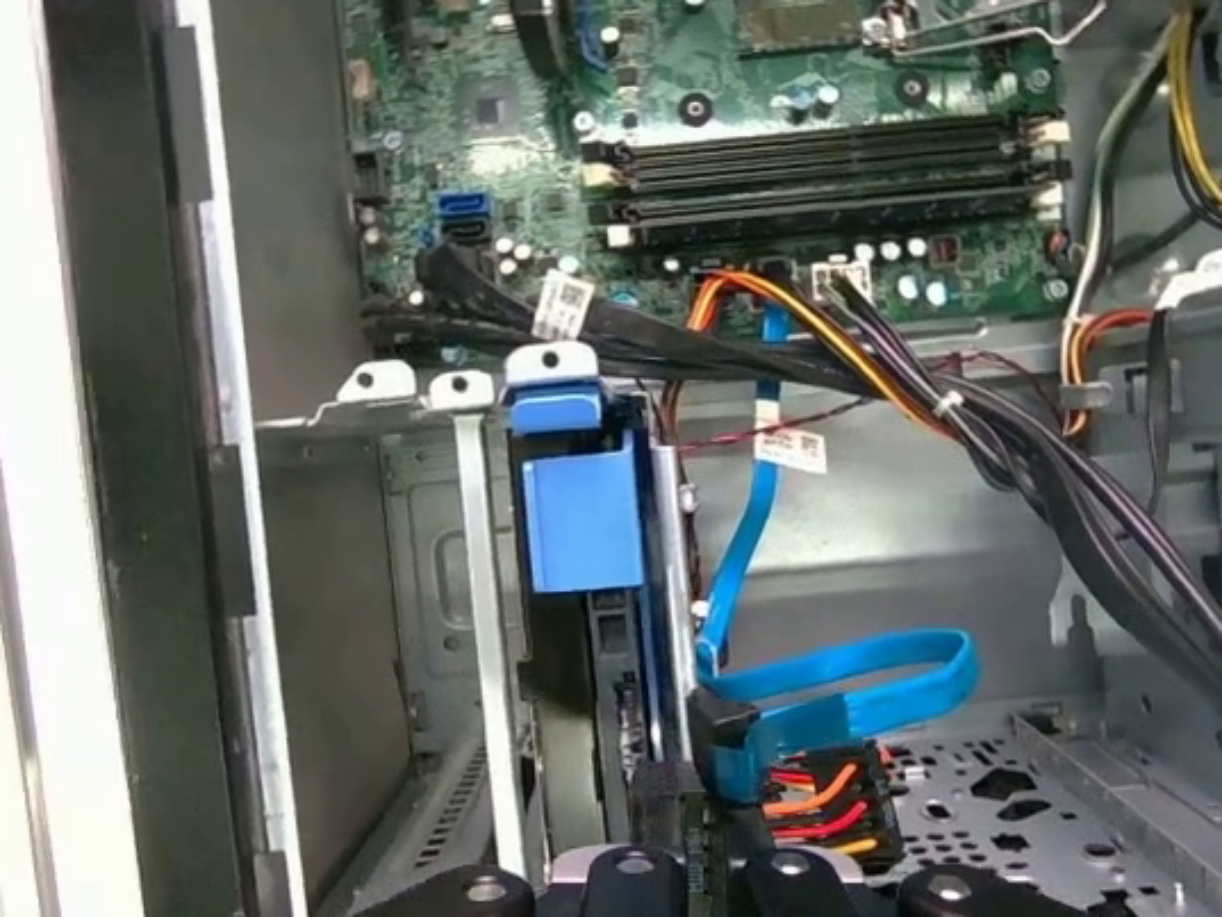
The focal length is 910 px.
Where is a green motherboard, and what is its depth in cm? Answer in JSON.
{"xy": [713, 98], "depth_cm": 31.3}
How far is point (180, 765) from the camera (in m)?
0.162
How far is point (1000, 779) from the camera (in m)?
0.290
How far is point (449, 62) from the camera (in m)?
0.313
